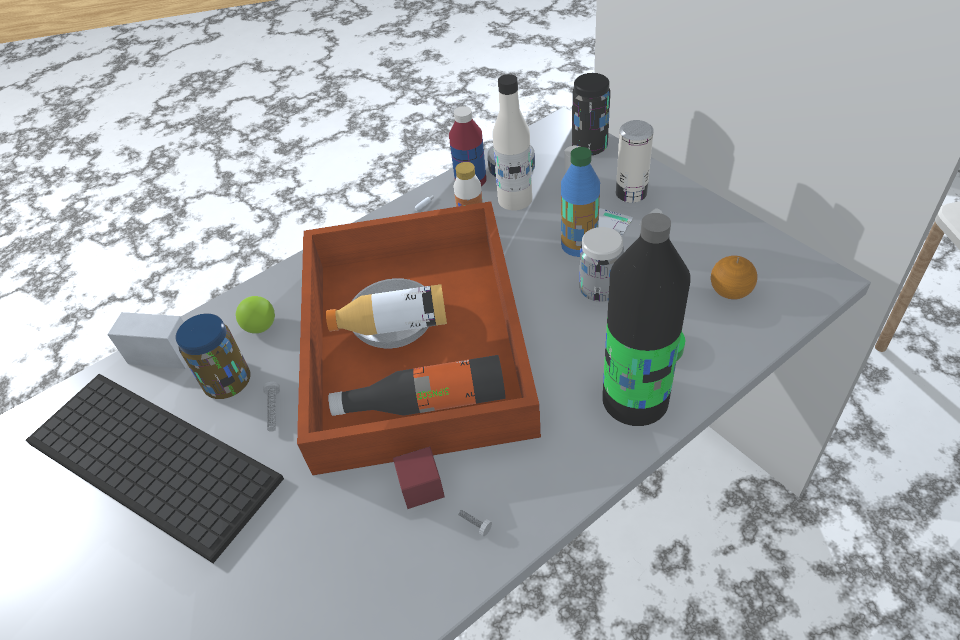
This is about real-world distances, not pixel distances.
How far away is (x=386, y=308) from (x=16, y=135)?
8.994 ft

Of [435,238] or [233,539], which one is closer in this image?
[233,539]

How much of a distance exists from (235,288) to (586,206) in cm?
57.6

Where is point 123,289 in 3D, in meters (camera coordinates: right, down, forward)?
(-1.119, -0.096, 2.353)

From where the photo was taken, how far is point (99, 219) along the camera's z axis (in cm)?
260.2

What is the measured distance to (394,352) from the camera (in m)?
1.092

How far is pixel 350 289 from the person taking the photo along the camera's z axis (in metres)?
1.187

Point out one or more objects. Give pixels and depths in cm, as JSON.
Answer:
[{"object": "bolt", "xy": [271, 403], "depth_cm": 103.2}]

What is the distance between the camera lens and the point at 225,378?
103.2 cm

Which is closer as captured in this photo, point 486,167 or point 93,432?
point 93,432

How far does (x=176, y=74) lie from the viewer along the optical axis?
3.238 m

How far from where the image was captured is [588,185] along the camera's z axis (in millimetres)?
1100

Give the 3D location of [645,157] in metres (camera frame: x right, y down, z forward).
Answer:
(0.265, -0.261, 1.202)

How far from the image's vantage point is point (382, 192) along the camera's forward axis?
8.428ft

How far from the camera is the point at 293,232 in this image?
2.467 m

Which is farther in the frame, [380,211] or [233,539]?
[380,211]

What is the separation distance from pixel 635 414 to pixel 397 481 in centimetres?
31.5

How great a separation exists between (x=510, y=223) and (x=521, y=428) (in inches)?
16.96
